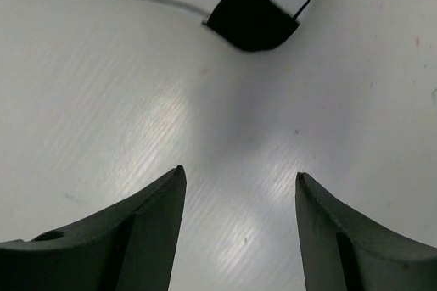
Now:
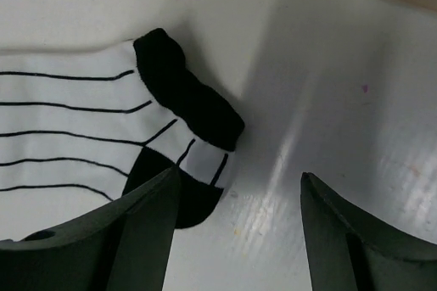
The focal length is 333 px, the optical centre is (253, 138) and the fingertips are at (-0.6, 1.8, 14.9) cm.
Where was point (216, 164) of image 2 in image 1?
[302, 2]
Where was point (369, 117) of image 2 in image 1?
[401, 0]
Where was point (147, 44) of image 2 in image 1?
out of view
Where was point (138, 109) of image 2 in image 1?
out of view
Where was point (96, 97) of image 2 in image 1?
out of view
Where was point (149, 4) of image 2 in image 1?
out of view
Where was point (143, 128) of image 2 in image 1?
out of view
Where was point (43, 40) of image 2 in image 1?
out of view
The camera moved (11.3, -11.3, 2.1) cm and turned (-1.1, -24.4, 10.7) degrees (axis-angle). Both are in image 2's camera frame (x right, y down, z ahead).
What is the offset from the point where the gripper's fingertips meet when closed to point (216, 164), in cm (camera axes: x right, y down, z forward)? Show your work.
Match in image 1: (302, 2)
Lens distortion: small
With the camera's turn undone = (302, 2) rotated by (1.1, 24.4, -10.7) degrees = (433, -50)
Parallax in x = 433 - 216 = 217 px
Pixels from centre = 433 - 253 = 180 px
Depth = (focal length * move right - pixels from centre * move ahead) / parallax = (333 * 11.3 - 180 * 2.1) / 217 = (3762.9 - 378) / 217 = 3384.9 / 217 = 15.6 cm
Right of the camera = (x - centre x) * depth / focal length = (216 - 253) * 15.6 / 333 = -1.7 cm
Down from the camera = (y - centre y) * depth / focal length = (164 - 138) * 15.6 / 333 = 1.2 cm
From the fingertips = (right, down, depth) - fingertips = (-1.7, 1.2, 15.6) - (-0.6, 1.8, 14.9) = (-1.1, -0.6, 0.7) cm
If I closed now, would that point be between the fingertips? maybe
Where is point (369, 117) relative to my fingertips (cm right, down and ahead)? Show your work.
Match in image 1: (401, 0)
Lens distortion: small
With the camera's turn undone = (401, 0) rotated by (1.1, 24.4, -10.7) degrees = (583, -108)
Parallax in y = -108 - 117 = -225 px
Pixels from centre = -108 - 138 = -246 px
Depth = (focal length * move down - pixels from centre * move ahead) / parallax = (333 * (-11.3) - (-246) * 2.1) / (-225) = (-3762.9 - (-516.6)) / (-225) = -3246.3 / (-225) = 14.4 cm
Right of the camera = (x - centre x) * depth / focal length = (369 - 253) * 14.4 / 333 = 5.0 cm
Down from the camera = (y - centre y) * depth / focal length = (117 - 138) * 14.4 / 333 = -0.9 cm
From the fingertips = (right, down, depth) - fingertips = (5.0, -0.9, 14.4) - (-0.6, 1.8, 14.9) = (5.6, -2.7, -0.5) cm
If I closed now, would that point be between the fingertips? no
